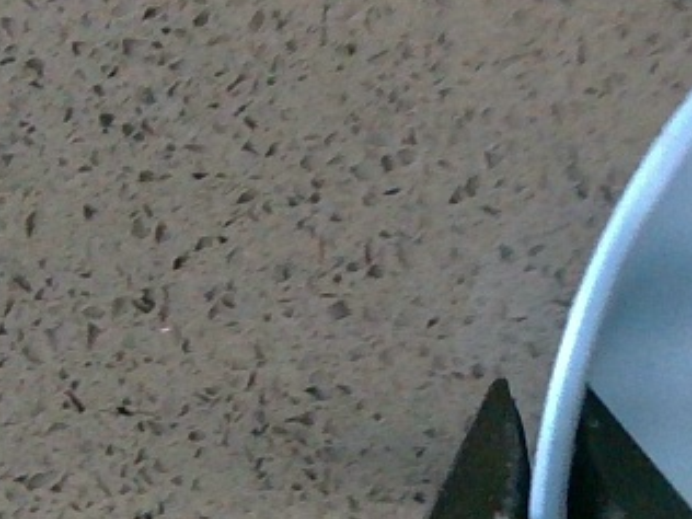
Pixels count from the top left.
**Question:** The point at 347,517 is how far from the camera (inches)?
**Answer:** 5.2 in

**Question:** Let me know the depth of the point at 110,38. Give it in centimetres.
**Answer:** 14.0 cm

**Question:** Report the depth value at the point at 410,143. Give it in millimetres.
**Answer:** 137 mm

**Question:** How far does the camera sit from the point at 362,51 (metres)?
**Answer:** 0.138 m

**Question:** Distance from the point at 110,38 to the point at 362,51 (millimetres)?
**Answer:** 39 mm

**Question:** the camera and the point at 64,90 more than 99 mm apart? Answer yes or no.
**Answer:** Yes

